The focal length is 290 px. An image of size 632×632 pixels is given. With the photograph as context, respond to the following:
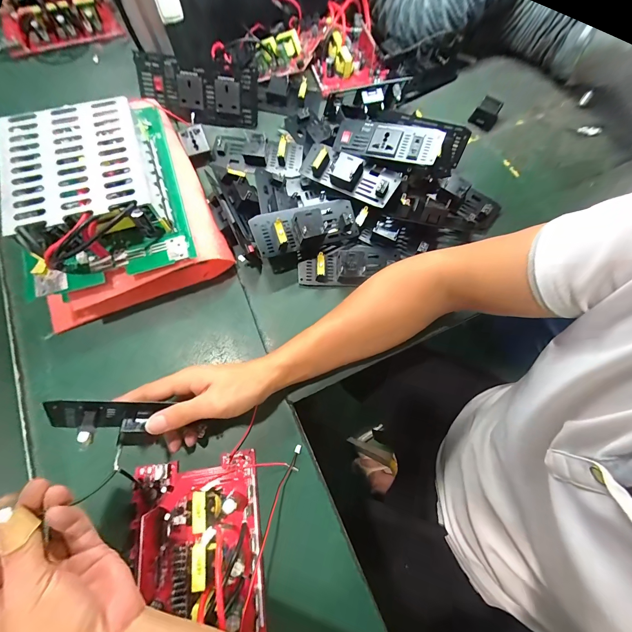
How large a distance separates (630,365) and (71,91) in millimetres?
854

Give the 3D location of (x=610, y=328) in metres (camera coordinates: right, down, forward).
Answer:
(0.220, 0.009, 0.214)

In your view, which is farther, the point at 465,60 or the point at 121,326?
the point at 465,60

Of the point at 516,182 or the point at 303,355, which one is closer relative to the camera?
the point at 303,355

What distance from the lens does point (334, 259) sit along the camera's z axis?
0.399 m

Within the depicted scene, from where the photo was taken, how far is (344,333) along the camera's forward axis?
0.323 meters

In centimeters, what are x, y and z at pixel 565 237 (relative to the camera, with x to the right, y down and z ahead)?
(19.7, -6.2, 22.6)

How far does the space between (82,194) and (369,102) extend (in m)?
0.416

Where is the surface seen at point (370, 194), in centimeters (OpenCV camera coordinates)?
(7.6, -16.9, 39.9)

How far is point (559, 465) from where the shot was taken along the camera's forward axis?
23.2 centimetres

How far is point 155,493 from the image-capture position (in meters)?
0.299

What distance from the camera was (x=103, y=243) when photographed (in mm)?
335

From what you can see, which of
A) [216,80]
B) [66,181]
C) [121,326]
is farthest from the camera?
[216,80]

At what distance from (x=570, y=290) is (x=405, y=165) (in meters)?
0.257

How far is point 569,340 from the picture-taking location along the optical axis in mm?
248

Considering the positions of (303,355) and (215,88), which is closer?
(303,355)

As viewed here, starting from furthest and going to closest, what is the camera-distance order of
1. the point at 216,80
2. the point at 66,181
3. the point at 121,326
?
the point at 216,80, the point at 121,326, the point at 66,181

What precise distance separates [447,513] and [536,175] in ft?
1.828

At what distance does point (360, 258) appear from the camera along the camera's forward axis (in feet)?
1.255

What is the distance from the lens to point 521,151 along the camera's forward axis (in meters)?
0.490

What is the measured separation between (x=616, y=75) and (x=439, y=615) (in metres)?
0.893

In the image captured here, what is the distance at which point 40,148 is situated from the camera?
12.21 inches

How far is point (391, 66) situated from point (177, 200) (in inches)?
17.46
